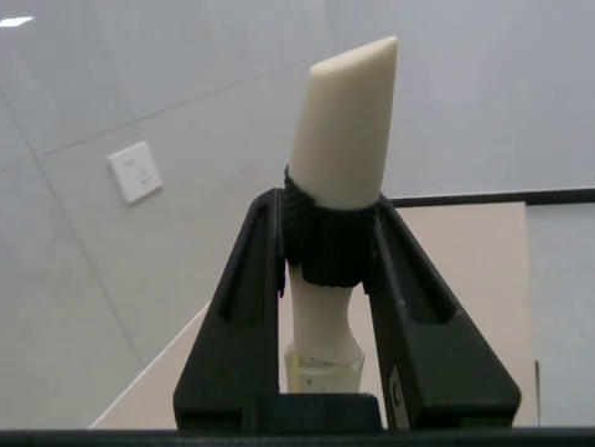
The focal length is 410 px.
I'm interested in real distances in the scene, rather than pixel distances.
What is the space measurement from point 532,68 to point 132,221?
1900 millimetres

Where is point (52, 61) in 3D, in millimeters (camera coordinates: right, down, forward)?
(-326, -215, 530)

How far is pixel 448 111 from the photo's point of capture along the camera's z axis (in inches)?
73.41

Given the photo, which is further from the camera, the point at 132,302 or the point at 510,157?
the point at 510,157

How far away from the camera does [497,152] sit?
1994 millimetres

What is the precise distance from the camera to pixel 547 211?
2162 millimetres

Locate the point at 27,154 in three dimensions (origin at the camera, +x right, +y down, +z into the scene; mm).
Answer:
(-349, -89, 513)

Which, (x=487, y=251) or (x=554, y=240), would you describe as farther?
(x=554, y=240)

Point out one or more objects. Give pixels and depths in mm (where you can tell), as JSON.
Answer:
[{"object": "knife", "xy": [343, 124], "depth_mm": 89}, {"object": "socket", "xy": [134, 173]}]

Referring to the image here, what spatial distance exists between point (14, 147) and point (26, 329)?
23.6 centimetres

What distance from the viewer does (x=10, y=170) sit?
49.5 cm

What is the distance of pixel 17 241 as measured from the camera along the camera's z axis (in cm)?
49.9

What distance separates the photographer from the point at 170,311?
2.464ft

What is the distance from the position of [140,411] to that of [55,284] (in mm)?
234

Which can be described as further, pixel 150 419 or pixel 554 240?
pixel 554 240

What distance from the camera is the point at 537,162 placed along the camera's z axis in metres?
2.03

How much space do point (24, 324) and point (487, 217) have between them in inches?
33.08

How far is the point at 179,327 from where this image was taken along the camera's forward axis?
76.6 centimetres
